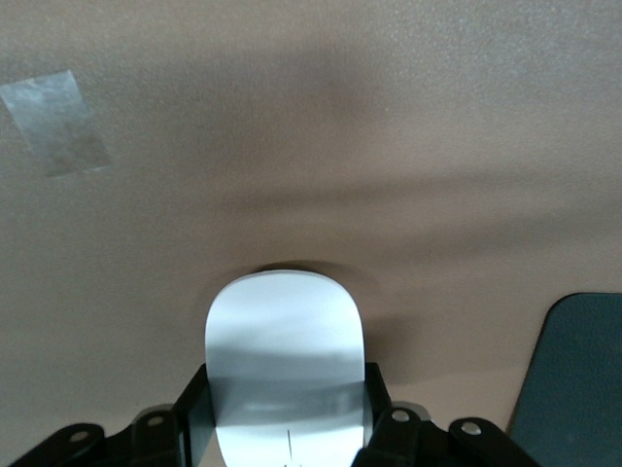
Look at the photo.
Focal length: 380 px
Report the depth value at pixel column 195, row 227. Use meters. 0.133 meters.
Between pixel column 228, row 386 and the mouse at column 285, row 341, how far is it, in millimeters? 28 millimeters.
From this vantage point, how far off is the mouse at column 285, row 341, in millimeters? 136 millimeters.
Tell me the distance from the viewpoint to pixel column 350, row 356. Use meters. 0.139 meters.
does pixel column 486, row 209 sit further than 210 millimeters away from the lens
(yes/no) No.
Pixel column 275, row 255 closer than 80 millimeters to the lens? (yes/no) No.
